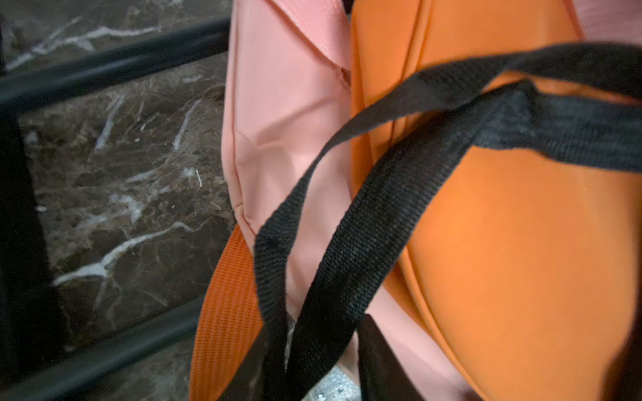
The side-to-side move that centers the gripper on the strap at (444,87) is 46 mm to the right.
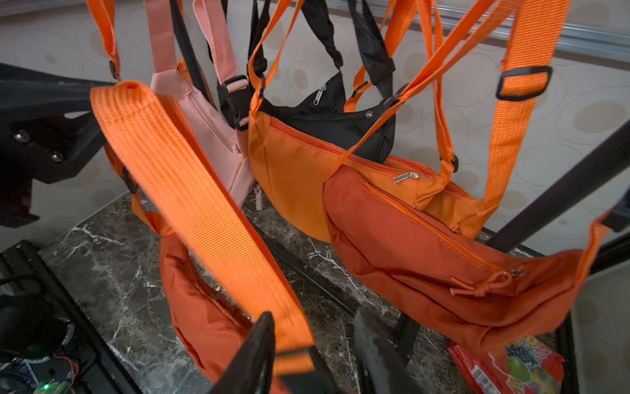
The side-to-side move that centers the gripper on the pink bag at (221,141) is 186 mm to the left.
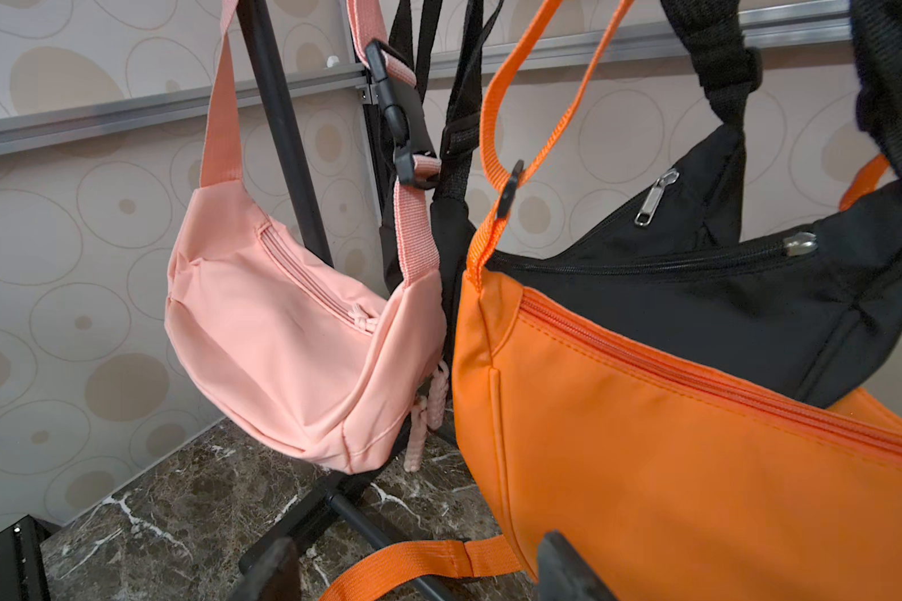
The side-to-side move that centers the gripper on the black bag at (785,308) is 190 mm to the right.
